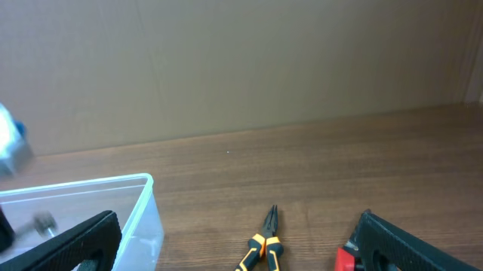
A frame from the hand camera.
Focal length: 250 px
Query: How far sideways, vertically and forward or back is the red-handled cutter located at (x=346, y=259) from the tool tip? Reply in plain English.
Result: Should be 11.5 cm to the right, 15.9 cm down and 11.1 cm forward.
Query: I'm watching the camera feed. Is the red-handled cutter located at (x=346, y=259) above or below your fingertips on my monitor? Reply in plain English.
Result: The red-handled cutter located at (x=346, y=259) appears below the fingertips in the image.
